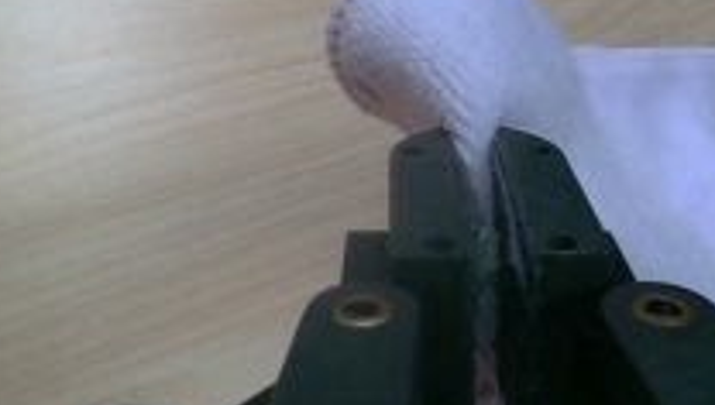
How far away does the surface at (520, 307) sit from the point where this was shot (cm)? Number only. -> 8.2
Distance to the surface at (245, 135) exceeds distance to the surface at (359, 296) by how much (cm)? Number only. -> 22.1
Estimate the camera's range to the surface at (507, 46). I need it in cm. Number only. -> 13.5
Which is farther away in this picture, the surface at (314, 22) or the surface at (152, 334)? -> surface at (314, 22)
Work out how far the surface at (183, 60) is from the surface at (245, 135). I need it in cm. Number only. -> 5.0
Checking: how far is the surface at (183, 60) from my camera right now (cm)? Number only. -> 31.6
